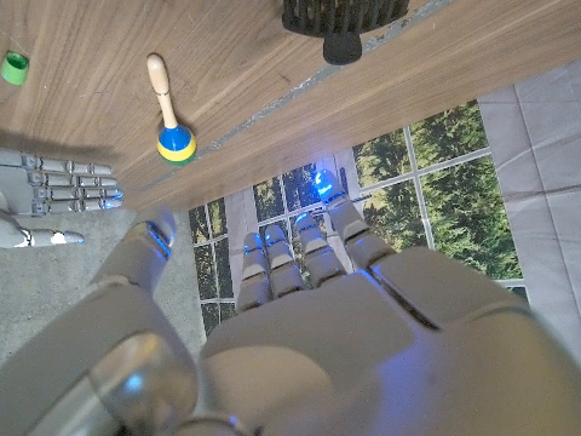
**Question:** Tell me the distance from the viewpoint to the wooden maraca @ x=168, y=122. (Unit: cm)
**Answer:** 35.8 cm

**Question:** What distance is the point at x=229, y=221 from the camera at (cm)?
**Answer:** 89.2 cm

**Question:** Could you tell me how far apart the wooden maraca @ x=168, y=122 and the point at x=294, y=21 really are (cm)?
**Answer:** 20.9 cm

**Question:** Between the point at x=87, y=190 and the point at x=523, y=104, what's the distance (cm)?
**Answer:** 69.4 cm

**Question:** Guess how far the point at x=85, y=18 is from the lens. (Unit: cm)
**Answer:** 23.0 cm

**Question:** Has the point at x=294, y=21 got more than 10 cm of space between it and the camera? Reply YES or NO.
**Answer:** YES

